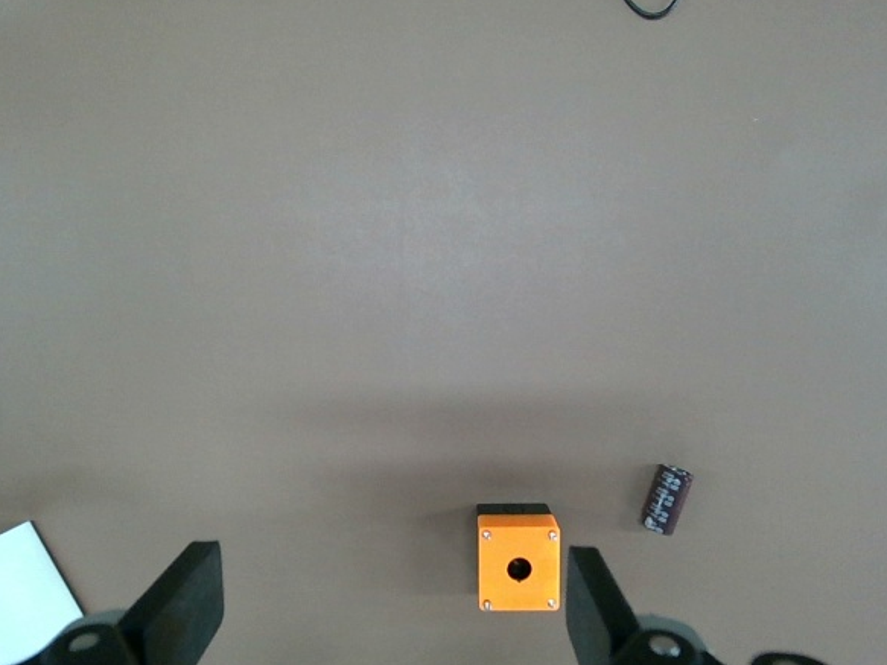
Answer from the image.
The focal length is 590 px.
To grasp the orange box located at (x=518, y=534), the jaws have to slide right.
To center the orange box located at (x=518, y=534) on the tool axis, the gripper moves 8.6 cm right and 15.5 cm down.
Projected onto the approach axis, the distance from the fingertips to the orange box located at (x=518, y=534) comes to 35.7 cm.
